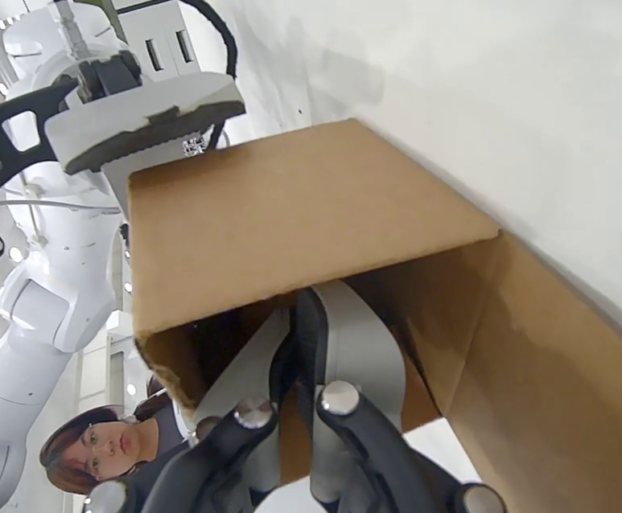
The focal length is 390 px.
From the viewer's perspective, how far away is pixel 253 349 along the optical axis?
10.1 cm

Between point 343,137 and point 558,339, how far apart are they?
3.38 inches

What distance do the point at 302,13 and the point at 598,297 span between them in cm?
13.8

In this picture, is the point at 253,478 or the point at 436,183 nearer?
the point at 253,478

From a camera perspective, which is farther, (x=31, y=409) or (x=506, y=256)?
(x=31, y=409)

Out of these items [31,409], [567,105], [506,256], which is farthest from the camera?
[31,409]

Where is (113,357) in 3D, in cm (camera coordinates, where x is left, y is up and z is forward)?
(330.9, -163.4, 609.5)

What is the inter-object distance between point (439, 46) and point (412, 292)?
0.076 m

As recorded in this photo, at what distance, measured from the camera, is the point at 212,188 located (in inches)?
4.42

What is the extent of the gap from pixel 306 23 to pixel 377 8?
57 mm

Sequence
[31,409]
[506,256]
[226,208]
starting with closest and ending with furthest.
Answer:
[506,256], [226,208], [31,409]

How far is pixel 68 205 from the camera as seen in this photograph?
0.311 metres

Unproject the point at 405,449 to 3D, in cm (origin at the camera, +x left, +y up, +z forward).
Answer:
(-1.8, -3.7, 7.0)

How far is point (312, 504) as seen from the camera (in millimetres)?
414

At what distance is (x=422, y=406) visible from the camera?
14.2 centimetres

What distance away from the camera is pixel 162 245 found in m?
0.094

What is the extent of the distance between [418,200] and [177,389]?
74mm

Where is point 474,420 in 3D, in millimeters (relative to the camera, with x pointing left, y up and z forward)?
(-52, -52, 116)

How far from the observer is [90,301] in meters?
0.432

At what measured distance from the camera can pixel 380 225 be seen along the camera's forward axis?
89 mm

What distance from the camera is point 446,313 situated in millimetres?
114

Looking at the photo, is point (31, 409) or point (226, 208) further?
point (31, 409)

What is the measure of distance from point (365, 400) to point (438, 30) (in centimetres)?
7.8
